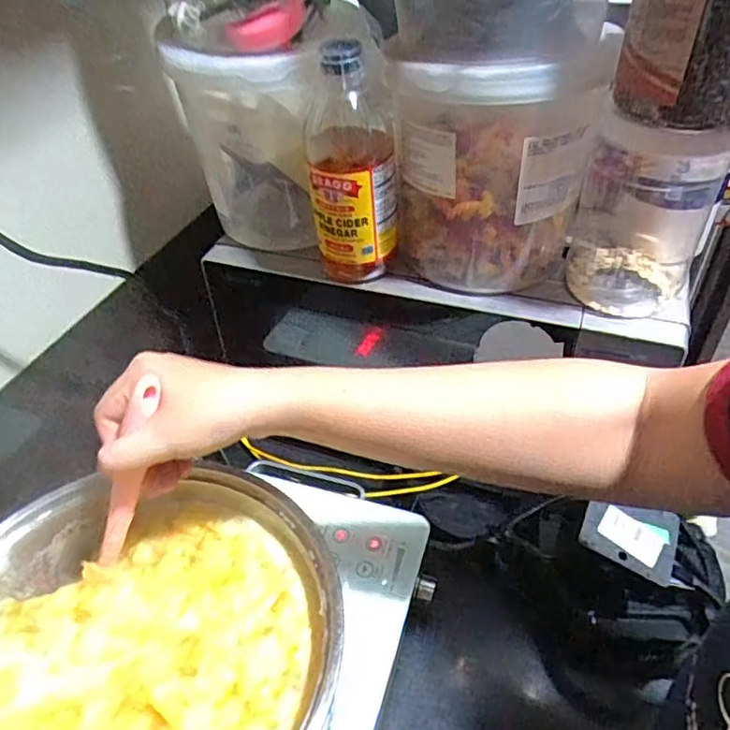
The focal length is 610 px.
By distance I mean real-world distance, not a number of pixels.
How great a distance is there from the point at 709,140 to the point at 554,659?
43.1 centimetres

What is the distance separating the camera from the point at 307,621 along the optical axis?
395mm

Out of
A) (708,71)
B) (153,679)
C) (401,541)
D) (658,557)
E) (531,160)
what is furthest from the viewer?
(401,541)

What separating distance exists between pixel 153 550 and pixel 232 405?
0.526ft

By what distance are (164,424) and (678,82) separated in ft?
1.171

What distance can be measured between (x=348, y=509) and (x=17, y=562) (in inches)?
10.92

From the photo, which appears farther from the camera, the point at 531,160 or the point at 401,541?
the point at 401,541

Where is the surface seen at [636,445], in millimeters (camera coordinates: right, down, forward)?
(151, 45, 338)

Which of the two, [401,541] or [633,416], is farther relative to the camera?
[401,541]

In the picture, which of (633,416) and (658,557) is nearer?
(633,416)

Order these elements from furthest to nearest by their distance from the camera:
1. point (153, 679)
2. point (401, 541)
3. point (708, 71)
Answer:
point (401, 541) > point (153, 679) > point (708, 71)

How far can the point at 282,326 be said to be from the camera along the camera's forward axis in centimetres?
74.4

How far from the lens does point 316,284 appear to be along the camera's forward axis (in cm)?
55.0

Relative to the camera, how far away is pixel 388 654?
0.501m

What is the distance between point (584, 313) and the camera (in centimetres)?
48.8

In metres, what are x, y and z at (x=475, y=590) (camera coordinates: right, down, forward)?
(0.107, 0.217, 0.585)

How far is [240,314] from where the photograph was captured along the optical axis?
0.643 m

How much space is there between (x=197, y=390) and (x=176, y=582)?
0.484 ft

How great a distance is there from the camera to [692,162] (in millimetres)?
390

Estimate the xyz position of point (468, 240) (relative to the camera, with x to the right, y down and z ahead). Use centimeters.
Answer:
(8.2, -9.9, 48.4)

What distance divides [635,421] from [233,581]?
11.04 inches

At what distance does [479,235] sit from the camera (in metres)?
0.476

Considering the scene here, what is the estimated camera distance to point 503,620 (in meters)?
0.563
